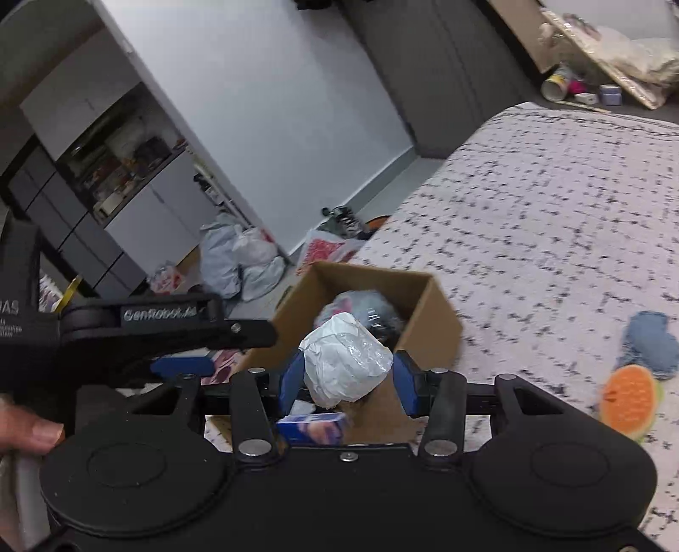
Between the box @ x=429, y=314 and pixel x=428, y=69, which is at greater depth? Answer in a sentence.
The farther one is pixel x=428, y=69.
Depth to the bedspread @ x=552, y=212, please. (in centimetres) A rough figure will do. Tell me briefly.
Close to 31 centimeters.
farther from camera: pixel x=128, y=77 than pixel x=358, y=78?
yes
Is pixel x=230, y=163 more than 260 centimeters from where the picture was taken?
no
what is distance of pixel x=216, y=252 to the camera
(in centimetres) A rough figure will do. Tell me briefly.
Roughly 139 centimeters from the viewpoint.
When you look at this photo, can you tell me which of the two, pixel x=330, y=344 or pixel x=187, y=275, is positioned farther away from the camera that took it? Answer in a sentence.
The more distant is pixel x=187, y=275.
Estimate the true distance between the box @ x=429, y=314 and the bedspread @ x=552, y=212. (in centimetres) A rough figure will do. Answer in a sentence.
I'd say 23 centimeters.
